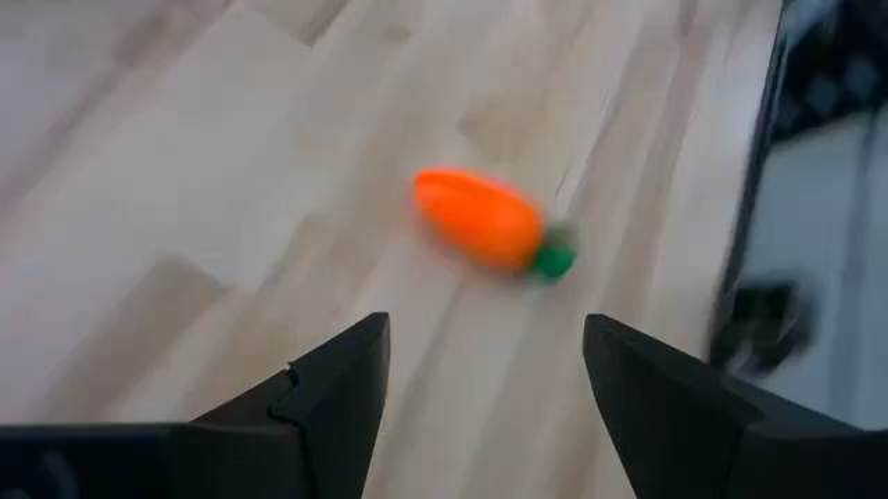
Input: What about the orange toy carrot, within 20cm of the jaw tips?
Output: yes
